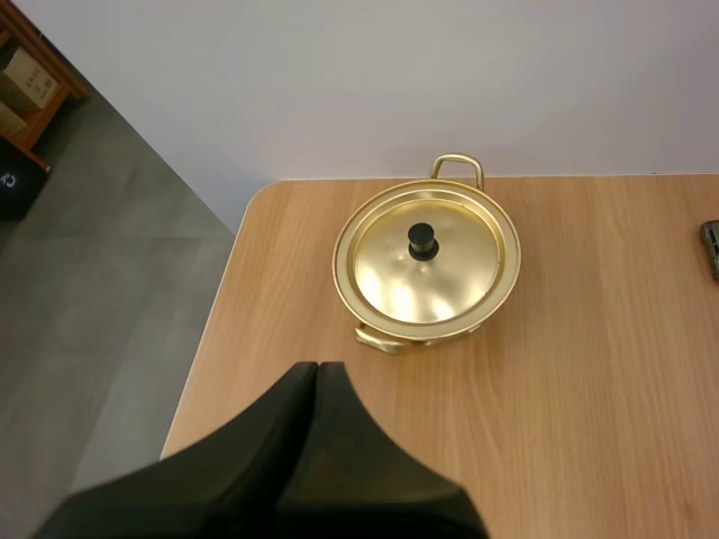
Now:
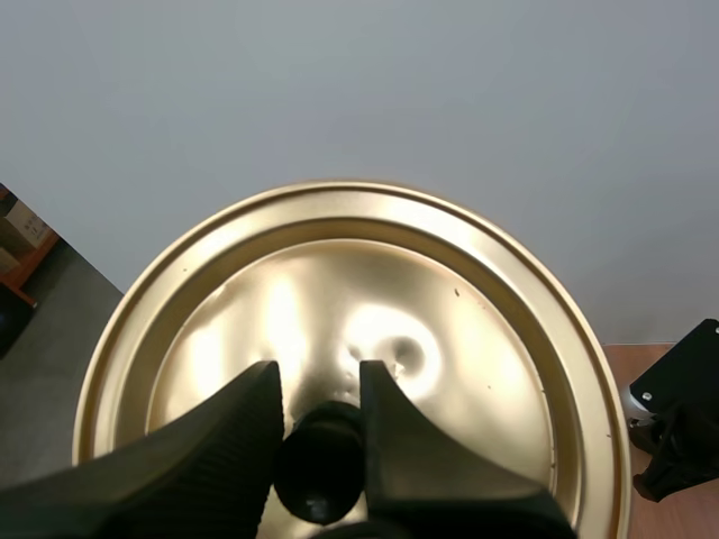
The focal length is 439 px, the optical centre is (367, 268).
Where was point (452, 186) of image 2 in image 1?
out of view
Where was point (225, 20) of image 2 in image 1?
out of view
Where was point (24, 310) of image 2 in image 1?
[37, 173]
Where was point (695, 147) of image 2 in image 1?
out of view
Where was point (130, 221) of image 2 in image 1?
out of view
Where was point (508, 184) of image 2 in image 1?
out of view
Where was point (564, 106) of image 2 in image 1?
out of view
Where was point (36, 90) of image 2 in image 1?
out of view
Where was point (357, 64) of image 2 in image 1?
out of view
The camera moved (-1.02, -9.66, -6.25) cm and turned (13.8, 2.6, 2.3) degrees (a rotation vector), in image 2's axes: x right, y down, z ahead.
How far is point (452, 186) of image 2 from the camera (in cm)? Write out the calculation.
Match in image 1: out of view, so can't triangulate
Depth ≈ 38.7 cm
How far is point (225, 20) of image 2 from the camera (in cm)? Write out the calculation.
Match in image 1: out of view, so can't triangulate
Depth ≈ 30.1 cm
